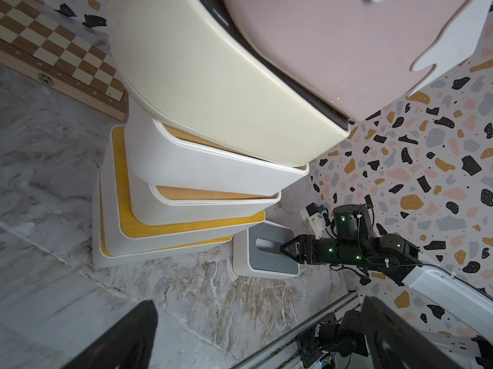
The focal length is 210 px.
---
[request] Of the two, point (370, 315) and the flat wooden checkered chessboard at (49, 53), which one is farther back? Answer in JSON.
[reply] {"value": "flat wooden checkered chessboard at (49, 53)"}
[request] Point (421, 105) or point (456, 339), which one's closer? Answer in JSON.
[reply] {"value": "point (456, 339)"}
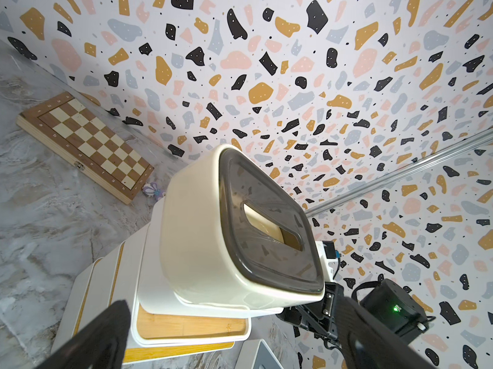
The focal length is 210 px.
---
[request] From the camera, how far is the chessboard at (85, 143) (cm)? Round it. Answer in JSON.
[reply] {"value_cm": 43}
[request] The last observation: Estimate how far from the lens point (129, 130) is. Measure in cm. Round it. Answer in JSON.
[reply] {"value_cm": 59}
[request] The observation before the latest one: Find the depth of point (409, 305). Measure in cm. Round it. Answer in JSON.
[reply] {"value_cm": 66}
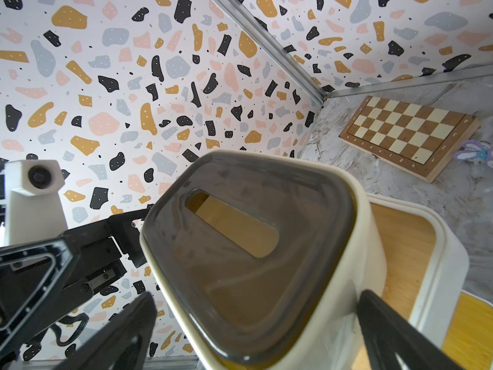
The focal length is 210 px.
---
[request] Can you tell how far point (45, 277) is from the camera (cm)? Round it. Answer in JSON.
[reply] {"value_cm": 14}
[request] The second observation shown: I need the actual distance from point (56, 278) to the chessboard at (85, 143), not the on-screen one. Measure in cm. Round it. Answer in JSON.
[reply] {"value_cm": 25}
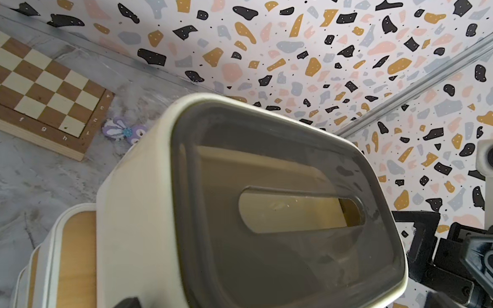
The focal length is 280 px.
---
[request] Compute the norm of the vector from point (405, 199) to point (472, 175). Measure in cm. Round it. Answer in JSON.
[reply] {"value_cm": 19}
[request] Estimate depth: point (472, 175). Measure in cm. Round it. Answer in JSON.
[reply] {"value_cm": 67}
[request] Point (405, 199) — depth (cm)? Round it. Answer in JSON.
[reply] {"value_cm": 81}
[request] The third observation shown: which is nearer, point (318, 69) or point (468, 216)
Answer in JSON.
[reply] {"value": "point (468, 216)"}
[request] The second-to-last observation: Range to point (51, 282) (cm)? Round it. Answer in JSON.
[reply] {"value_cm": 14}
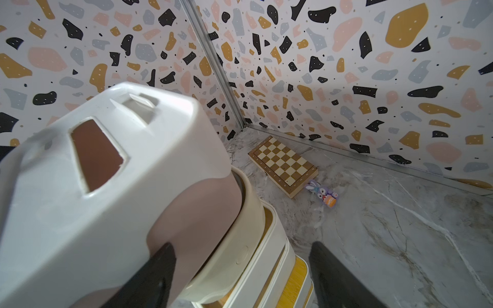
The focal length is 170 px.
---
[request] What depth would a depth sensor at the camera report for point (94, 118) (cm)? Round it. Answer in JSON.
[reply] {"value_cm": 14}
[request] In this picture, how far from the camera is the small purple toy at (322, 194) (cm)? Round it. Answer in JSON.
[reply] {"value_cm": 48}
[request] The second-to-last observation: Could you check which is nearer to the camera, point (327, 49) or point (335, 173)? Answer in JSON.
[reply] {"value": "point (335, 173)"}
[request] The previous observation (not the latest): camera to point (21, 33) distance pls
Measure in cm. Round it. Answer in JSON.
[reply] {"value_cm": 50}
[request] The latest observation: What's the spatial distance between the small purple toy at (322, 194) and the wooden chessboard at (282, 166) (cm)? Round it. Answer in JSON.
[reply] {"value_cm": 15}
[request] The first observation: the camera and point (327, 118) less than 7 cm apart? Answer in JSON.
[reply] {"value": false}
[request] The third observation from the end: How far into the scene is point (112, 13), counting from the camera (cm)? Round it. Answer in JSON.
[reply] {"value_cm": 49}
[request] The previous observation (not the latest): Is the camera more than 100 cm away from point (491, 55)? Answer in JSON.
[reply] {"value": false}
